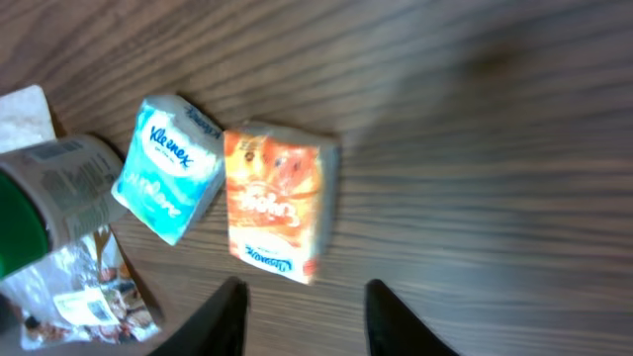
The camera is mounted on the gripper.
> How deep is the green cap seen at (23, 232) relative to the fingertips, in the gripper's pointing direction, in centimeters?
About 6.8 centimeters
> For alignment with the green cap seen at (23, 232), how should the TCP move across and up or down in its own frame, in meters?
Left 0.154 meters / down 0.026 meters
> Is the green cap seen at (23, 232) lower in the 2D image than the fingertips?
No
